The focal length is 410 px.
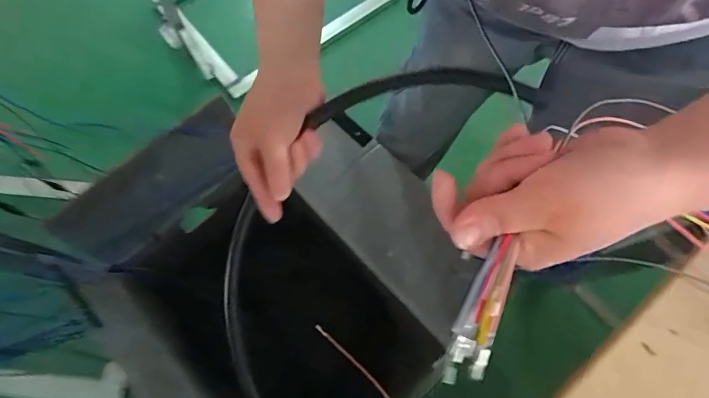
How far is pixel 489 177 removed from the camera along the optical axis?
0.801 ft

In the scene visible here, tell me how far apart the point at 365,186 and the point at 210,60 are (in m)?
0.705

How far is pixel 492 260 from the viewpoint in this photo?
0.736 ft

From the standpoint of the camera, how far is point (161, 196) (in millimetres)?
710

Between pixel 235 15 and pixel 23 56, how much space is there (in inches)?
29.21

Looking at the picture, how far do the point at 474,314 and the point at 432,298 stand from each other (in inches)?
21.06

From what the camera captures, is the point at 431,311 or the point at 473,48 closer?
the point at 473,48

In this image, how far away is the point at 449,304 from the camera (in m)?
0.724

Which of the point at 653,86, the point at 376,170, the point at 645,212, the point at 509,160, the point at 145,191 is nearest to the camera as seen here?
the point at 645,212

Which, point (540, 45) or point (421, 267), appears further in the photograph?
point (421, 267)

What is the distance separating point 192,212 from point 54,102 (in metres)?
0.555

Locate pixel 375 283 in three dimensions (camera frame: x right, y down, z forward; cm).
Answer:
(3.9, 16.8, 81.8)

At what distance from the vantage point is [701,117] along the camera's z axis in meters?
0.231

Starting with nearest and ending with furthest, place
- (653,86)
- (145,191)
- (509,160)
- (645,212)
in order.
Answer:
(645,212)
(509,160)
(653,86)
(145,191)

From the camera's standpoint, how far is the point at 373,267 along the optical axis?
75.3cm

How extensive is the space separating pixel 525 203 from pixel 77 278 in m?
0.697

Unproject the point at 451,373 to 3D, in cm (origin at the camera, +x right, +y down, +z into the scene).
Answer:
(4.7, 8.6, 20.8)

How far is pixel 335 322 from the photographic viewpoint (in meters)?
0.790

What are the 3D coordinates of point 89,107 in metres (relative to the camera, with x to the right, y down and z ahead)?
(-0.779, -0.266, 1.162)

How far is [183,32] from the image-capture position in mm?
1128

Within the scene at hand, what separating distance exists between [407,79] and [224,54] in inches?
50.60

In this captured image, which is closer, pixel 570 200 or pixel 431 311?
pixel 570 200

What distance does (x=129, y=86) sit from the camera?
141.6 cm
